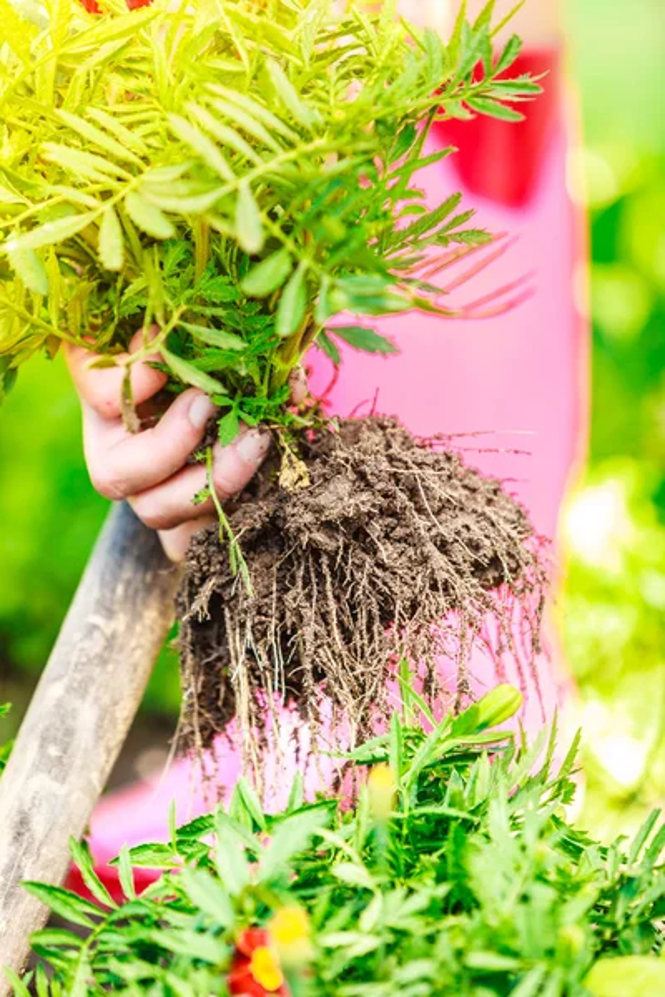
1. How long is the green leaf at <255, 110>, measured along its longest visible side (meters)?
around 0.040 meters
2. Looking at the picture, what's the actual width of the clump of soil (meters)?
around 0.178 meters
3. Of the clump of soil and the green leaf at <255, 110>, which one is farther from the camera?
the clump of soil
